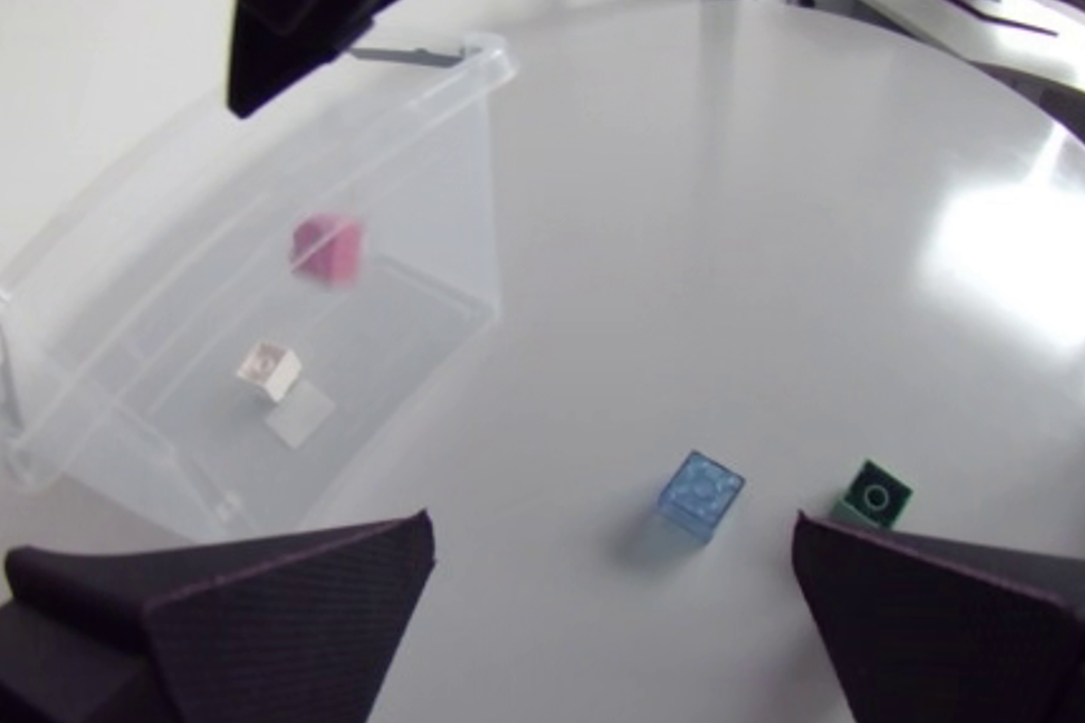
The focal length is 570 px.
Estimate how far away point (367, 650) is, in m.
0.073
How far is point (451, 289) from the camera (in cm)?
38.4
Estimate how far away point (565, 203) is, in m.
0.436
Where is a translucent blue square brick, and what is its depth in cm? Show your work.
Pixel: (704, 486)
Edge pixels: (680, 524), (718, 464)
Span in the image = √((718 - 680)² + (524 - 464)²) = 71 px
True span ≈ 3.5 cm
Distance from the camera = focal length · true span / span in the image = 570 · 3.5 / 71 = 28.1 cm
